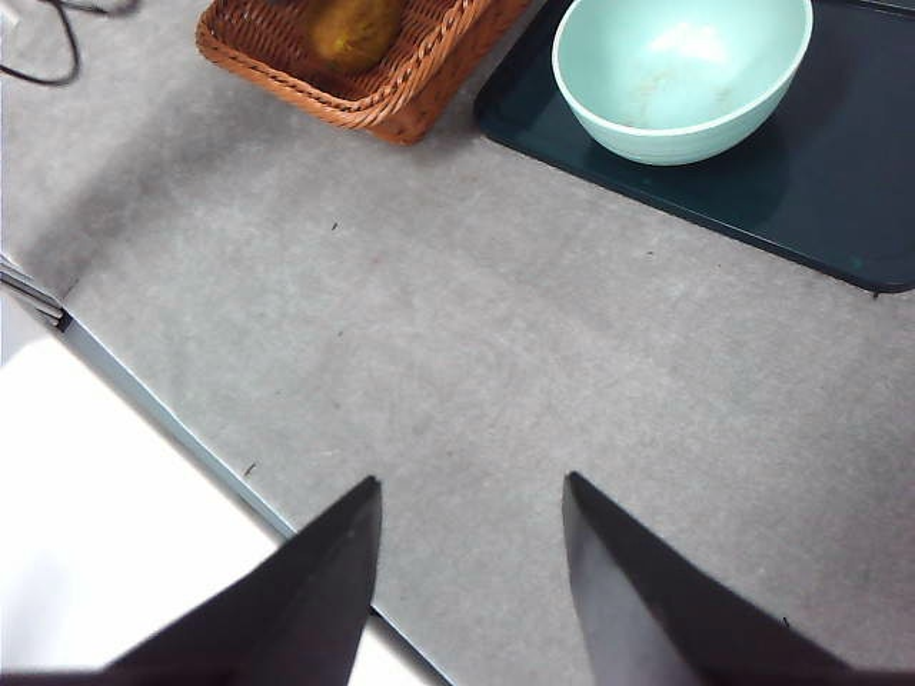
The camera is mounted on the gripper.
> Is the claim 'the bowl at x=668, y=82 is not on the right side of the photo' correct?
no
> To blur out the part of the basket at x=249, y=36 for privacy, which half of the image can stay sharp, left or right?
right
